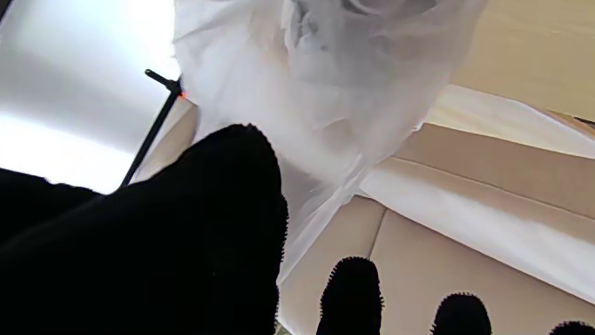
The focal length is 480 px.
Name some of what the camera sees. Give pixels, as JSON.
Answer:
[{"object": "bag", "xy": [348, 4]}]

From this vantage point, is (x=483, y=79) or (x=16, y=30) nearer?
(x=483, y=79)

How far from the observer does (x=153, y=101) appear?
3.546 ft

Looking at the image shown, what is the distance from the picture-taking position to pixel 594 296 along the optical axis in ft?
1.590

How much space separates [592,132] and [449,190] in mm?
159

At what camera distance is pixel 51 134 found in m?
0.975

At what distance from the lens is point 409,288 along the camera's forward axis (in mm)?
620

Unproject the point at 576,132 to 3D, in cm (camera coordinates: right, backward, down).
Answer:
(27.8, -49.1, -3.5)

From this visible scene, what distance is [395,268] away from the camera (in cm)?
64.2

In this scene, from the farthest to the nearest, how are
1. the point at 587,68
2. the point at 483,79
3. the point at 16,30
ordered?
1. the point at 16,30
2. the point at 483,79
3. the point at 587,68

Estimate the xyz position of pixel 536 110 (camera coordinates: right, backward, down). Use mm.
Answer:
(242, -498, -58)

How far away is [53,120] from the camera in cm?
96.5

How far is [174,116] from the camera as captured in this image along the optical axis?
962 millimetres

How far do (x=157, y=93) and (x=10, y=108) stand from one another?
30.4cm

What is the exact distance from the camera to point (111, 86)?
1.006 meters

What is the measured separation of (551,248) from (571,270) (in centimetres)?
2.9

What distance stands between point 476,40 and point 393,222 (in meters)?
0.314
